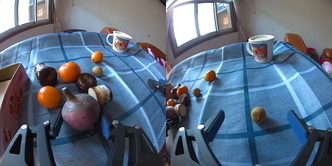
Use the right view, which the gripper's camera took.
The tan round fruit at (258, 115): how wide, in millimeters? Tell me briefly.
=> The estimated width of the tan round fruit at (258, 115) is 27mm.
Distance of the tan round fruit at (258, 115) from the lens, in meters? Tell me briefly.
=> The z-distance from the camera to the tan round fruit at (258, 115) is 0.120m.
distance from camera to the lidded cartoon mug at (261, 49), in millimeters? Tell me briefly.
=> The camera sees the lidded cartoon mug at (261, 49) at a depth of 248mm.
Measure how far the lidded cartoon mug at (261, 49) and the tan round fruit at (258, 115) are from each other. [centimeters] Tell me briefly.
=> Straight-line distance, the lidded cartoon mug at (261, 49) to the tan round fruit at (258, 115): 21.9cm.
